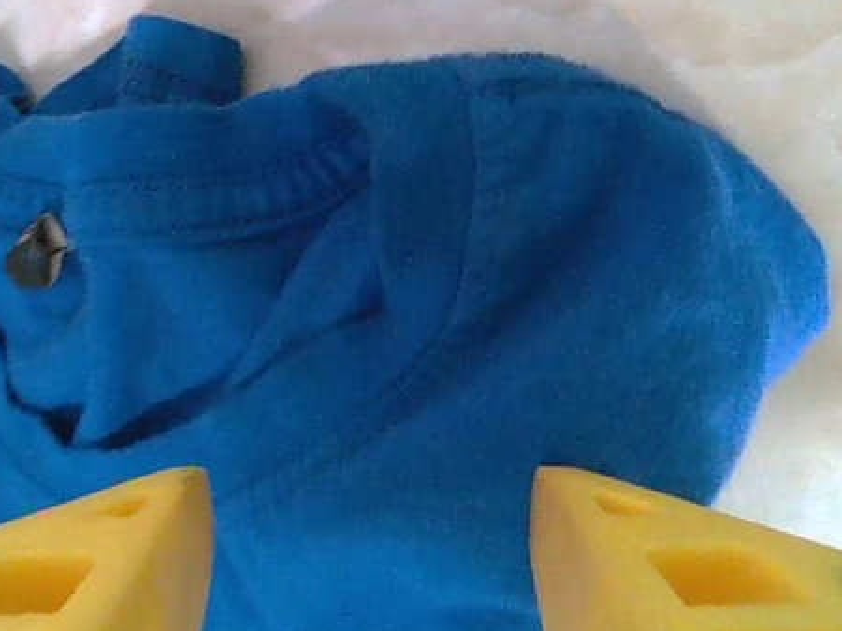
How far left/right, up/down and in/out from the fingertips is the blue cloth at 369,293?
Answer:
0.0 centimeters to the left, 1.3 centimeters up, 3.1 centimeters forward.
